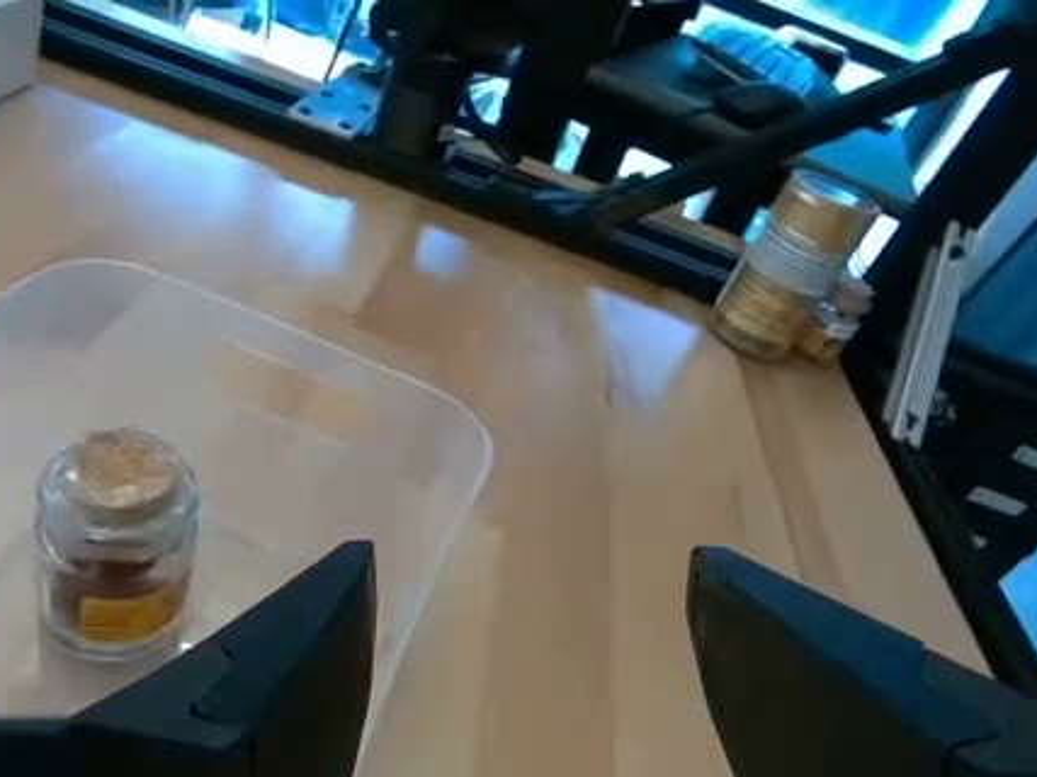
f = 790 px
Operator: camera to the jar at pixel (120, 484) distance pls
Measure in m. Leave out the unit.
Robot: 0.194
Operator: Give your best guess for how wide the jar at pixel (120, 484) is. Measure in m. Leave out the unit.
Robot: 0.038
